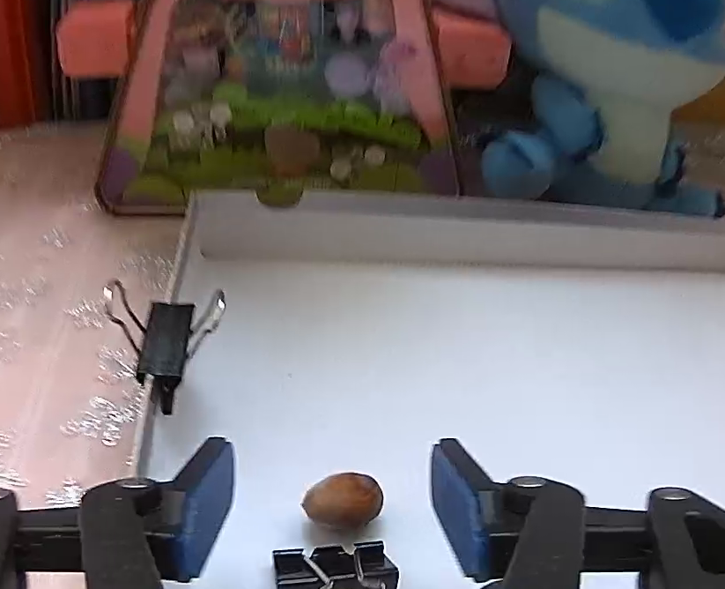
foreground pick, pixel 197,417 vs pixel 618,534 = pixel 618,534
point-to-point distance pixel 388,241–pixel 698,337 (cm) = 15.6
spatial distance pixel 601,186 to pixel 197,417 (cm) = 23.6
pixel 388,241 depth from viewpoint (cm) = 29.4
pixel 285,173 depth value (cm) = 31.9
